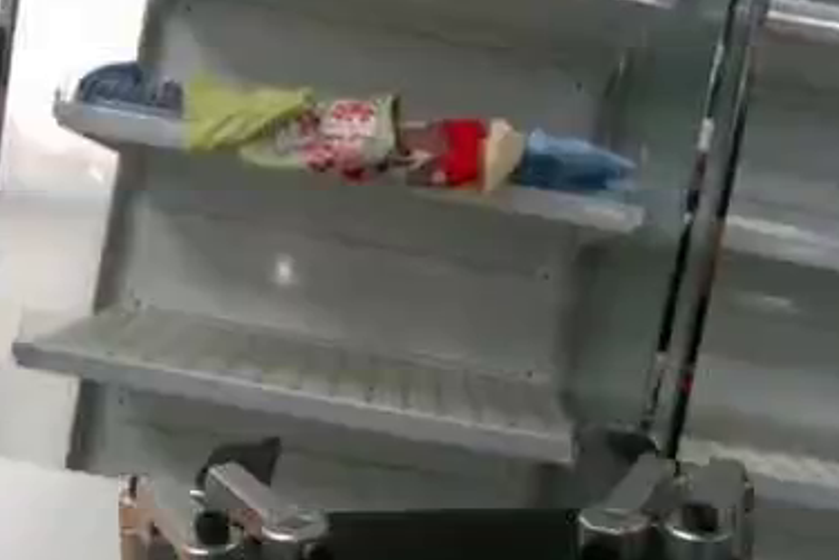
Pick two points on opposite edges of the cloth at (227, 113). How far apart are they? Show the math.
True span ~ 17.1 cm
Opposite edges: (186, 113), (303, 113)
Span in the image = 303 - 186 = 117 px
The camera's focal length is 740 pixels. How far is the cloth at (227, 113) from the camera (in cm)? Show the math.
Distance from the camera = focal length * true span / span in the image = 740 * 17.1 / 117 = 108.2 cm
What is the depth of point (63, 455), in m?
1.42
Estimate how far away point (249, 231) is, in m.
1.44
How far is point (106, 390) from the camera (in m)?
1.45
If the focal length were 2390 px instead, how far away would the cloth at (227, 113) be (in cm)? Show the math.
Distance from the camera = focal length * true span / span in the image = 2390 * 17.1 / 117 = 349.3 cm
